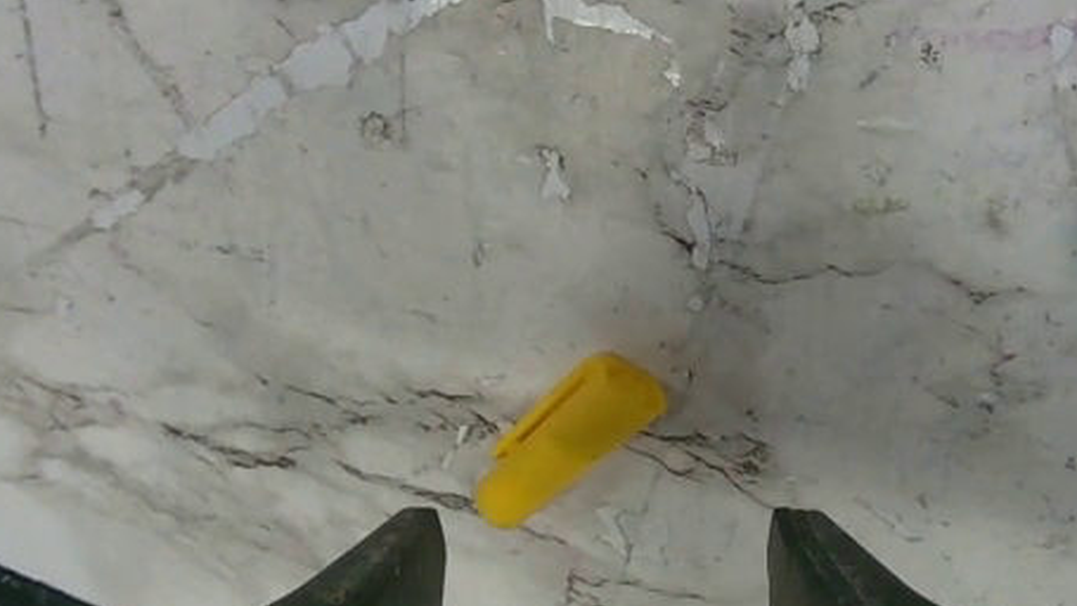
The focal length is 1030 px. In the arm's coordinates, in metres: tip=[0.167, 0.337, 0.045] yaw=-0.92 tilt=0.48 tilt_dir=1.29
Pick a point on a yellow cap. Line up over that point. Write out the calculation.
Yellow cap: pixel (602, 405)
Where the gripper would land: (669, 422)
Gap right in the image ≈ -0.009 m
Gap up in the image ≈ 0.006 m
Image right, in the arm's axes = (cos(yaw), sin(yaw)) = (cos(-0.92), sin(-0.92)) = (0.606, -0.796)
Image up, in the arm's axes = (-sin(yaw), cos(yaw)) = (0.796, 0.606)
Move = gap right × image right + gap up × image up = -0.009 × (0.606, -0.796) + 0.006 × (0.796, 0.606) = (-0.001, 0.011) m
Target = tip + move = (0.167, 0.337) + (-0.001, 0.011) = (0.166, 0.348) m
Length of the move = √((-0.001)² + 0.011²) = 0.011 m
Lined up before the move (within 0.02 m)? 0.011 < 0.02, so yes
